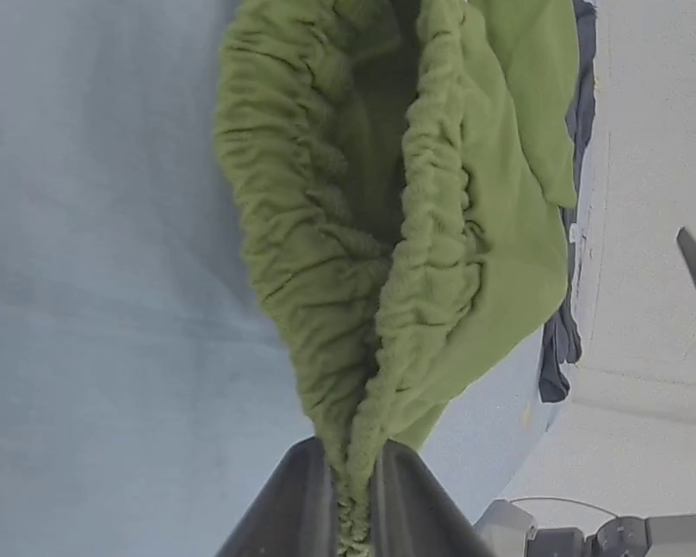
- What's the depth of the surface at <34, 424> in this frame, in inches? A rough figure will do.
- Somewhere near 3 inches.
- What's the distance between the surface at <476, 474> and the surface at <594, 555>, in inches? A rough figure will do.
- Somewhere around 8 inches.
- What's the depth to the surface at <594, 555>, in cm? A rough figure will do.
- It's about 43 centimetres away.
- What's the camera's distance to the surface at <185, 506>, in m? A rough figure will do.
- Depth: 0.12 metres.
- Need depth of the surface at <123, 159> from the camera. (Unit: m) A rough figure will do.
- Estimated at 0.09 metres.
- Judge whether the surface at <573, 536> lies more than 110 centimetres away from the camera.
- no
